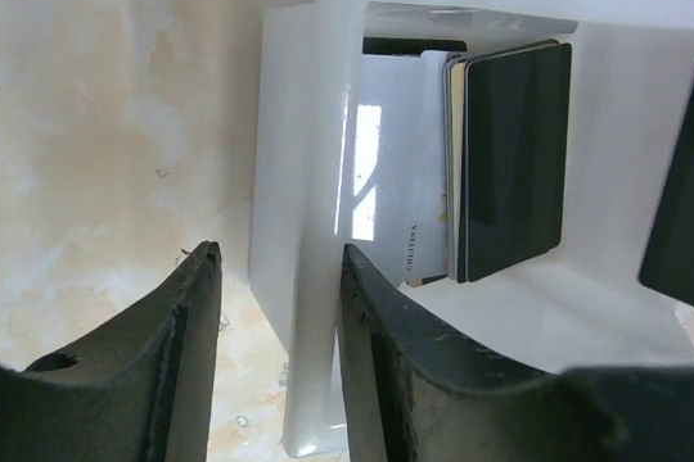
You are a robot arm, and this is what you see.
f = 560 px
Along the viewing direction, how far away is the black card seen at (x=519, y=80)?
about 19.9 cm

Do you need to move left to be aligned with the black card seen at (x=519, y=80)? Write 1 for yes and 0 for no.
0

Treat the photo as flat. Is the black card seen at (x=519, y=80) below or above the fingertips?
above

